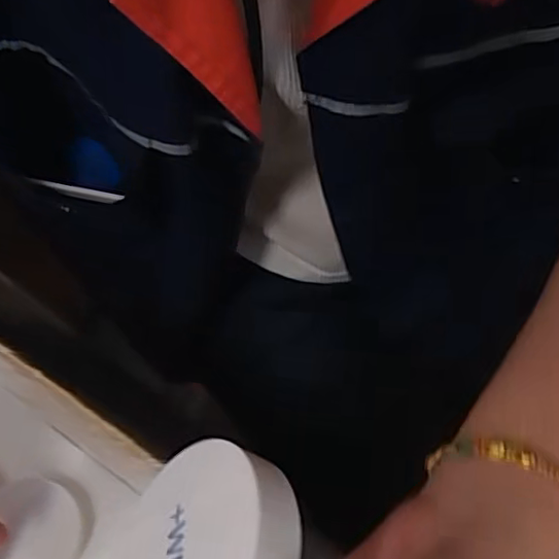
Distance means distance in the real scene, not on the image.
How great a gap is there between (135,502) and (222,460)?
0.316 metres

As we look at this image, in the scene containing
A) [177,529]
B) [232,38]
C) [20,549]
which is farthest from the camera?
[20,549]

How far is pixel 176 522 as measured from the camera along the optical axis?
0.205 m

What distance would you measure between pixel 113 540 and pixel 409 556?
34.2cm

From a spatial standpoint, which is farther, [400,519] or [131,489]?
[131,489]

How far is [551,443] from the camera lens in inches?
8.35

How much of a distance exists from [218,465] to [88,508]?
318 mm

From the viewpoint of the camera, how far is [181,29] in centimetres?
23.4

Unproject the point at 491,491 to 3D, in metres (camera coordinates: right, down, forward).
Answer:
(0.069, 0.069, 0.203)

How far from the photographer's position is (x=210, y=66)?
249mm

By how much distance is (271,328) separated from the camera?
494 millimetres

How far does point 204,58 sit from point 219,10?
2.0 cm

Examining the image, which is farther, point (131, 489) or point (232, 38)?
point (131, 489)

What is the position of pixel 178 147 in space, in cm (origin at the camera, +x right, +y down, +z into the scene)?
(-4.5, -5.9, 28.6)

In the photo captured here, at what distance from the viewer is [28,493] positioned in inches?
18.48

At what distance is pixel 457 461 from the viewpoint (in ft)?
0.718

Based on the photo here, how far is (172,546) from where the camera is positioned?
19.9 centimetres

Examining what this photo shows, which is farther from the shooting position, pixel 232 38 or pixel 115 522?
pixel 115 522

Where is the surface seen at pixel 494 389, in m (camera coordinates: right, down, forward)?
(0.089, 0.045, 0.257)

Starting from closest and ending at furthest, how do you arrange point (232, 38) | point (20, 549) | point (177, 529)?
point (177, 529), point (232, 38), point (20, 549)

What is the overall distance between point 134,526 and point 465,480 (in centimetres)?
34.0

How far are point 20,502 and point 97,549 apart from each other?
67 mm

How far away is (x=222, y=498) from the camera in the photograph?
0.194 m
